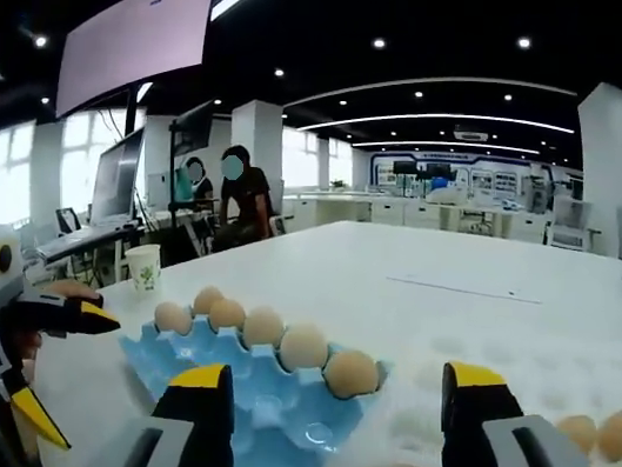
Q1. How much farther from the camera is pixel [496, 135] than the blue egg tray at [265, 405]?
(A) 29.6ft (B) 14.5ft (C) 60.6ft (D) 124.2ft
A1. (B) 14.5ft

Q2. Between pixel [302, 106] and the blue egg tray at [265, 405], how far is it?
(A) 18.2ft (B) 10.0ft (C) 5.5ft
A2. (A) 18.2ft

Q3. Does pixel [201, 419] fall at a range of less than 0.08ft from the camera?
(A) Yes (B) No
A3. (B) No

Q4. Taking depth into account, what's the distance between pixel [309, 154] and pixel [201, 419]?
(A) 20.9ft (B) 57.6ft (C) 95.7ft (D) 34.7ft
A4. (A) 20.9ft

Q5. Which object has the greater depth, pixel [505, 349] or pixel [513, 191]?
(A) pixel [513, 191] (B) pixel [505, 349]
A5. (A) pixel [513, 191]

